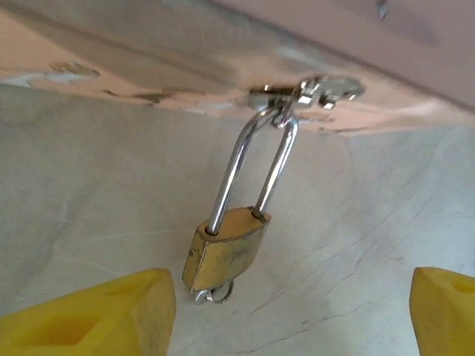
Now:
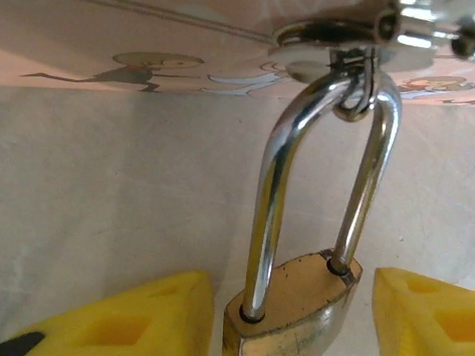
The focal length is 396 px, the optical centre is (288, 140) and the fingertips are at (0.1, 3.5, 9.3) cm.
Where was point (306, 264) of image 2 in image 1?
[240, 212]
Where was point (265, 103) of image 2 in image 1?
[212, 120]
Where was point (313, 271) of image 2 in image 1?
[243, 216]
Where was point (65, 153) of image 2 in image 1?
[95, 139]
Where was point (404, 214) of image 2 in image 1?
[292, 199]
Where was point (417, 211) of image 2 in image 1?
[300, 198]
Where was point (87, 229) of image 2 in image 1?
[105, 186]
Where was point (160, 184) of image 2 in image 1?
[147, 162]
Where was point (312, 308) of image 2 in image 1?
[243, 231]
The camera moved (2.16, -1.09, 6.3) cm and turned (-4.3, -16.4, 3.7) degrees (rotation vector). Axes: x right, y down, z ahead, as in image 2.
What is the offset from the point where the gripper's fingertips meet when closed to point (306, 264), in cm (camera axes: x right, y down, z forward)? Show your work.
In image 1: (240, 212)
Lens distortion: small
With the camera's turn undone = (240, 212) rotated by (4.3, 16.4, -3.7) degrees = (358, 181)
Parallax in y = 181 - 264 = -83 px
Pixels from centre = 181 - 140 = 41 px
Depth = (focal length * move down - pixels from centre * move ahead) / parallax = (396 * (-1.09) - 41 * 6.3) / (-83) = (-431.64 - 258.3) / (-83) = -689.94 / (-83) = 8.3 cm
Right of the camera = (x - centre x) * depth / focal length = (306 - 288) * 8.3 / 396 = 0.4 cm
Down from the camera = (y - centre y) * depth / focal length = (264 - 140) * 8.3 / 396 = 2.6 cm
From the fingertips = (right, down, depth) - fingertips = (0.4, 2.6, 8.3) - (0.1, 3.5, 9.3) = (0.3, -0.9, -1.0) cm
Is that point where the fingertips would close? maybe
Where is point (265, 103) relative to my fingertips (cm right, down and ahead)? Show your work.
In image 1: (212, 120)
Lens distortion: small
With the camera's turn undone = (212, 120) rotated by (4.3, 16.4, -3.7) degrees = (324, 92)
Parallax in x = 324 - 265 = 59 px
Pixels from centre = 324 - 288 = 36 px
Depth = (focal length * move right - pixels from centre * move ahead) / parallax = (396 * 2.16 - 36 * 6.3) / 59 = (855.36 - 226.8) / 59 = 628.56 / 59 = 10.7 cm
Right of the camera = (x - centre x) * depth / focal length = (265 - 288) * 10.7 / 396 = -0.6 cm
Down from the camera = (y - centre y) * depth / focal length = (103 - 140) * 10.7 / 396 = -1.0 cm
From the fingertips = (right, down, depth) - fingertips = (-0.6, -1.0, 10.7) - (0.1, 3.5, 9.3) = (-0.7, -4.5, 1.4) cm
Is that point where the fingertips would close? no
